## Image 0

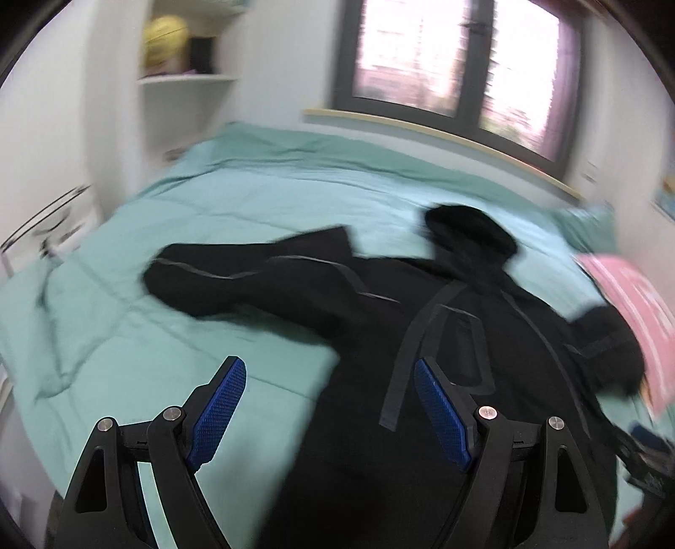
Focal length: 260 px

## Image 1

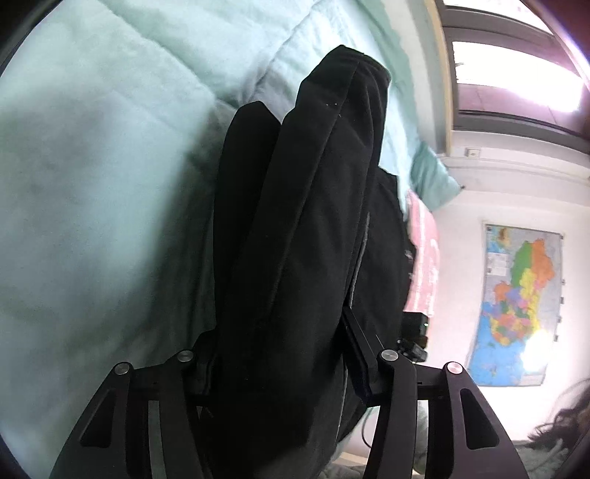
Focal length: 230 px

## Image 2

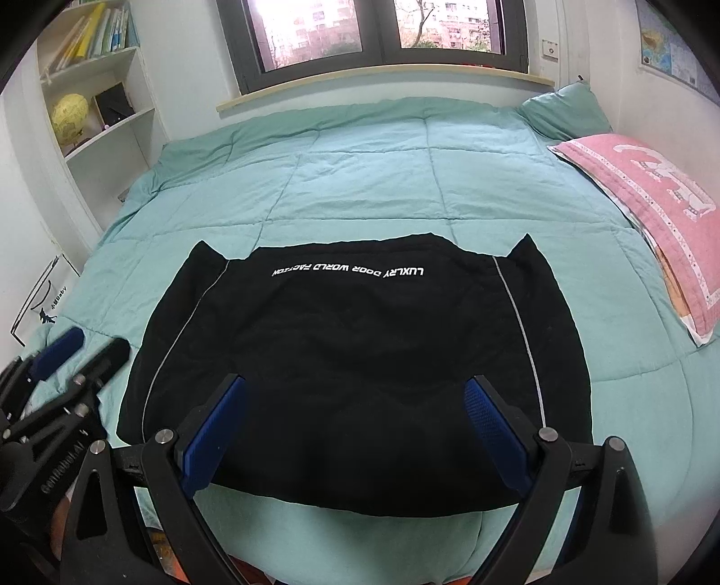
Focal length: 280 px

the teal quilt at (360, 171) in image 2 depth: 621 millimeters
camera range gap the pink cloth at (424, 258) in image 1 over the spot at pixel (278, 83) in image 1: 647 millimeters
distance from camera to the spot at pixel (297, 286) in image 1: 88 millimeters
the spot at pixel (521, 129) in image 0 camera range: 763 millimeters
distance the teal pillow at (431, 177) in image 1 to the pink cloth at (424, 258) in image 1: 351 millimeters
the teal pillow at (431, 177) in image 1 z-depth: 813 millimeters
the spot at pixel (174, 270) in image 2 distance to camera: 487 millimeters
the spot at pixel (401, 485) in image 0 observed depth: 169 millimeters
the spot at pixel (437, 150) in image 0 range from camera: 849 millimeters
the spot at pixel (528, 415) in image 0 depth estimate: 238 millimeters
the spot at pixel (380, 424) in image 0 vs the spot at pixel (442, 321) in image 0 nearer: the spot at pixel (380, 424) in image 0
